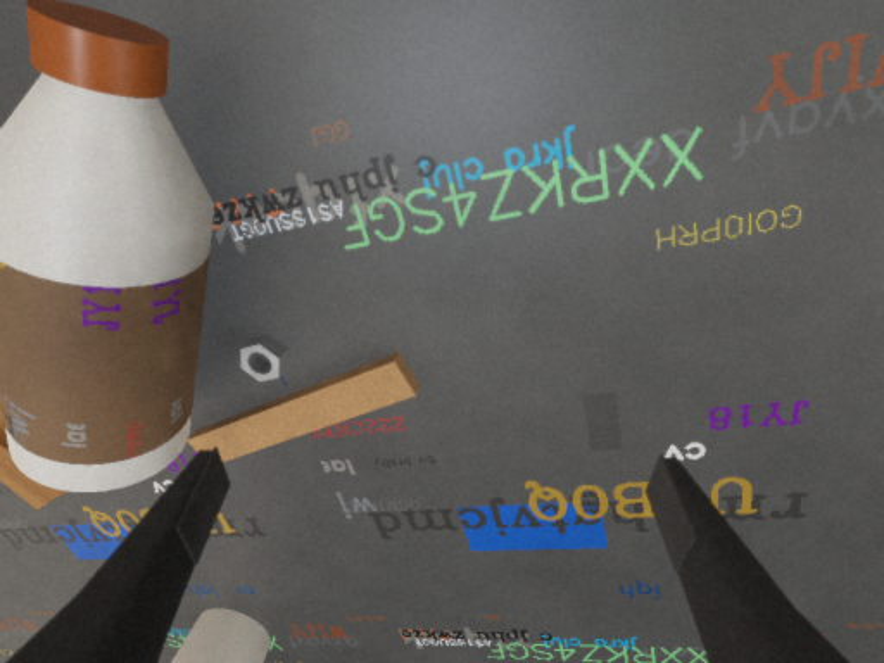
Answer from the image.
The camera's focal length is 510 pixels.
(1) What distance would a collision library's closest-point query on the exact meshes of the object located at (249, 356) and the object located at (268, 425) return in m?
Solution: 0.012
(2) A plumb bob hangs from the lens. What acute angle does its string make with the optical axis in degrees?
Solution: 31
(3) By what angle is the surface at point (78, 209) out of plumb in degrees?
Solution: 51
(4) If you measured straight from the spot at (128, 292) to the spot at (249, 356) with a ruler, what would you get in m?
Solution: 0.065
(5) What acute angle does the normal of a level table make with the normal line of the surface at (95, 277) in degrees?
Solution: 33
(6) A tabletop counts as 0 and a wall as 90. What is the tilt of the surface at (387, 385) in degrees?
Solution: 0
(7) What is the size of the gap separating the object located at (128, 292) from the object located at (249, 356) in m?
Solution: 0.015
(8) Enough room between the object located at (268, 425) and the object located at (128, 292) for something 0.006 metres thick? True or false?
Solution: true
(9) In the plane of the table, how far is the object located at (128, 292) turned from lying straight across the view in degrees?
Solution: 70
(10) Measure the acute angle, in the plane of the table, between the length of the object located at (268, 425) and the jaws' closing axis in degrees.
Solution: 29
